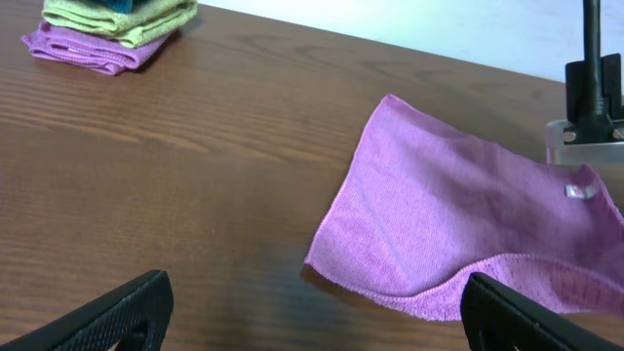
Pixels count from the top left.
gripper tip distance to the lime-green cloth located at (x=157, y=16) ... 417 mm
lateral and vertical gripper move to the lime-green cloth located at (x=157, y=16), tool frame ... left 193 mm, then up 79 mm
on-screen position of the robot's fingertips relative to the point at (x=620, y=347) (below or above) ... above
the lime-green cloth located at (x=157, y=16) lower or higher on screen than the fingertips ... higher
